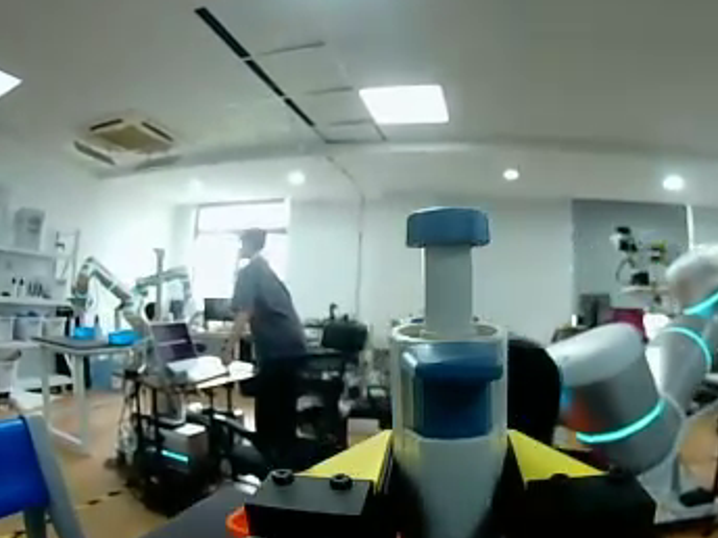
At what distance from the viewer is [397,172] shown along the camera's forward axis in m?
4.656

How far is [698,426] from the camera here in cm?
307.8

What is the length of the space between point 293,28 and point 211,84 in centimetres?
95.8

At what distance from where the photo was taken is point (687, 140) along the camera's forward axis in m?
2.994

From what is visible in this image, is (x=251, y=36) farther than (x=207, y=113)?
No

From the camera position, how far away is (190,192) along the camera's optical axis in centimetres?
564.3

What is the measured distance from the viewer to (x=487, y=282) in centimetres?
515.4

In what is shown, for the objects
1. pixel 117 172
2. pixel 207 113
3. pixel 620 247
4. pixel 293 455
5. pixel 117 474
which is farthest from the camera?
pixel 117 172

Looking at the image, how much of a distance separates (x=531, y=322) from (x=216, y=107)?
4121 millimetres

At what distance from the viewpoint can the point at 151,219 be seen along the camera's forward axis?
569.4 centimetres

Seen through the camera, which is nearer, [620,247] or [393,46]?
[620,247]

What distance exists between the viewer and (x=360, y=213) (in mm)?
5629

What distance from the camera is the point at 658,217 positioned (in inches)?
186.53

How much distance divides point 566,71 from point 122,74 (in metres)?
3.035

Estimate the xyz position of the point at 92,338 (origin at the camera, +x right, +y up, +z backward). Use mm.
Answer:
(-2192, -544, -3104)

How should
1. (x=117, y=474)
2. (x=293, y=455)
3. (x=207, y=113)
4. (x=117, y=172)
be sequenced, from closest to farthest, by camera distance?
(x=293, y=455)
(x=117, y=474)
(x=207, y=113)
(x=117, y=172)

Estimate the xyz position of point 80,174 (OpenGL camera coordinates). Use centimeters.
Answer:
(-338.9, 109.1, -445.4)

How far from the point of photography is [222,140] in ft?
13.275

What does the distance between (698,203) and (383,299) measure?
4283 millimetres

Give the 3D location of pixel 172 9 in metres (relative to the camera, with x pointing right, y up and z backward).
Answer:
(-1.096, 1.385, -1.975)

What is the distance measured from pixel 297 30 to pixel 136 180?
3610 mm

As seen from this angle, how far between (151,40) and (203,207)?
4.318 m

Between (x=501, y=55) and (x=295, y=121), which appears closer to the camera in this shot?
(x=501, y=55)
